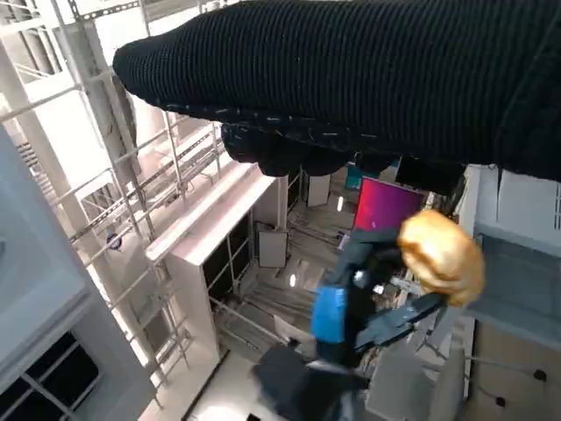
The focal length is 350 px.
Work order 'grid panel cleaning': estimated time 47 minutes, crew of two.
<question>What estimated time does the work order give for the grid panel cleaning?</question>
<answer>47 minutes</answer>
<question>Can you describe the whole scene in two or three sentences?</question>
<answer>The view is tilted and shows a bright indoor room with white metal grid work on the left and a pink-purple panel in the background. A blurry black and blue gripper holds a rounded golden-brown item that looks like bread. A large black ribbed object stretches across the top.</answer>
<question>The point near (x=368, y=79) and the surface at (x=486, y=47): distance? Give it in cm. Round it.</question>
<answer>2 centimeters.</answer>
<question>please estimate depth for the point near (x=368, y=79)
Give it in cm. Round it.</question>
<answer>7 centimeters.</answer>
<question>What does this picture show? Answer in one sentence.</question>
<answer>A black and blue gripper holds a golden-brown, bread-like item in a bright indoor space, with a black ribbed shape across the top of the view.</answer>
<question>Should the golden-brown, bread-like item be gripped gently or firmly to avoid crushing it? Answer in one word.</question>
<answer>Gently</answer>
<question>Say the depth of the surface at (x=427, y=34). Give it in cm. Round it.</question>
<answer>7 centimeters.</answer>
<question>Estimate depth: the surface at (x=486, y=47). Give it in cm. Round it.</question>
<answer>6 centimeters.</answer>
